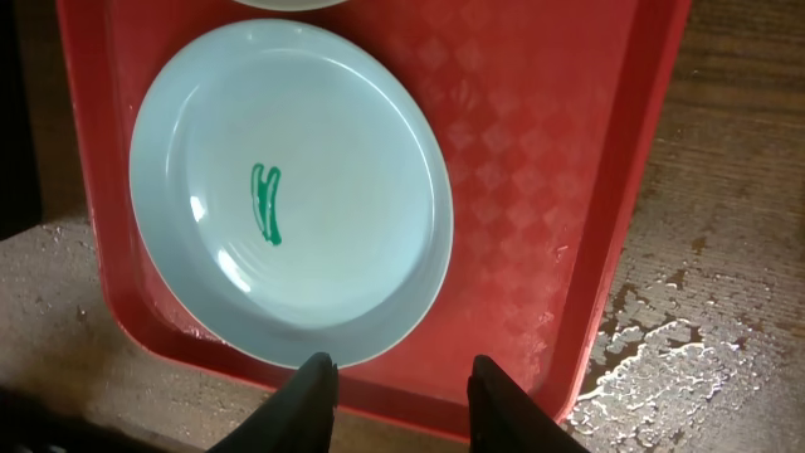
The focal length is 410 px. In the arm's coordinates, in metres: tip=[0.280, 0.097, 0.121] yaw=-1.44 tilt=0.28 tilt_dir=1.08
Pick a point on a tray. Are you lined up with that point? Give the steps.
Tray: pixel (528, 189)
Going straight down, the gripper lands at: (453, 235)
Error right in the image ≈ 0.035 m
Error up in the image ≈ 0.023 m
Image right, in the arm's axes = (cos(yaw), sin(yaw)) = (cos(-1.44), sin(-1.44)) = (0.130, -0.991)
Image up, in the arm's axes = (-sin(yaw), cos(yaw)) = (0.991, 0.130)
Move = error right * image right + error up * image up = 0.035 * (0.130, -0.991) + 0.023 * (0.991, 0.130) = (0.027, -0.032) m
Goal = tip + move = (0.280, 0.097) + (0.027, -0.032) = (0.307, 0.065) m
Distance to move = sqrt(0.027^2 + (-0.032)^2) = 0.042 m
Lined up (within 0.02 m)? 0.042 >= 0.02, so no
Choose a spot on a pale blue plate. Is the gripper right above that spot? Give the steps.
Pale blue plate: pixel (328, 151)
Going straight down, the gripper lands at: (453, 235)
Error right in the image ≈ -0.067 m
Error up in the image ≈ 0.039 m
Image right, in the arm's axes = (cos(yaw), sin(yaw)) = (cos(-1.44), sin(-1.44)) = (0.130, -0.991)
Image up, in the arm's axes = (-sin(yaw), cos(yaw)) = (0.991, 0.130)
Move = error right * image right + error up * image up = -0.067 * (0.130, -0.991) + 0.039 * (0.991, 0.130) = (0.030, 0.071) m
Goal = tip + move = (0.280, 0.097) + (0.030, 0.071) = (0.310, 0.168) m
Distance to move = sqrt(0.030^2 + 0.071^2) = 0.077 m
Lined up (within 0.02 m)? 0.077 >= 0.02, so no
